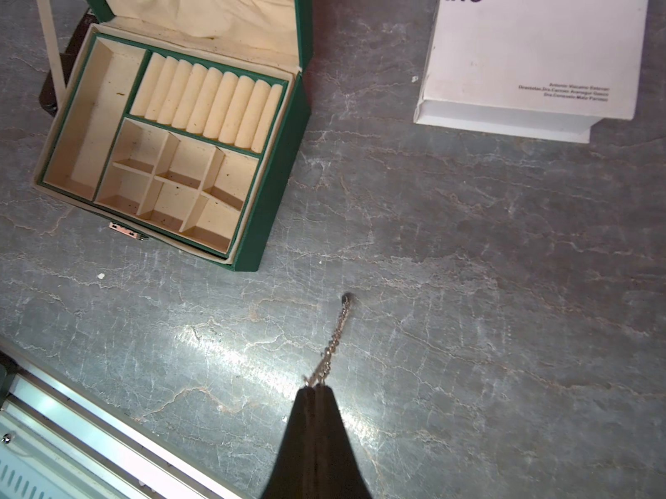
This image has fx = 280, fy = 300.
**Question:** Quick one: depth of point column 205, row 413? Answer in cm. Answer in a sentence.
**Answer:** Measured from the camera, point column 205, row 413 is 28.1 centimetres away.

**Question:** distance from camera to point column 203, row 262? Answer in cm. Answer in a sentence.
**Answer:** The image puts point column 203, row 262 at a depth of 29.5 centimetres.

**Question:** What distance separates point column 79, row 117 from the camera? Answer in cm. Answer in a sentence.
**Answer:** Relative to the camera, point column 79, row 117 sits at a depth of 26.5 centimetres.

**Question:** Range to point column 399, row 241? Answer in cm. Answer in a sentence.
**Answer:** Point column 399, row 241 appears at a camera distance of 28.2 centimetres.

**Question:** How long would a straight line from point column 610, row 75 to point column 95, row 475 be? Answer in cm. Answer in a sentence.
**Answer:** Point column 95, row 475 lies at a distance from point column 610, row 75 of about 59.2 centimetres.

